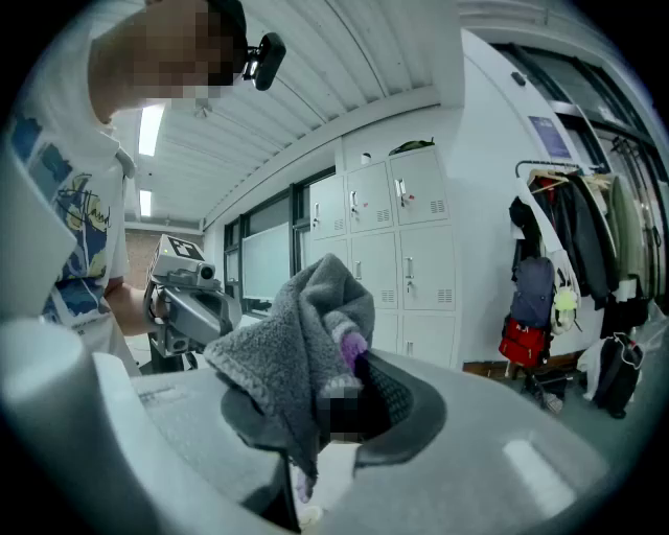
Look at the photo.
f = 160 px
depth reading for the spot at pixel column 331, row 138 (inches) = 60
the spot at pixel column 302, row 229 depth estimate (inches) = 87
the spot at pixel column 367, row 208 distance from lens (inches) = 35
measured depth of the spot at pixel column 463, row 227 (inches) = 39
distance from camera to the spot at pixel column 391, row 287 (inches) = 32
distance from camera to the spot at pixel column 437, row 311 (inches) = 27
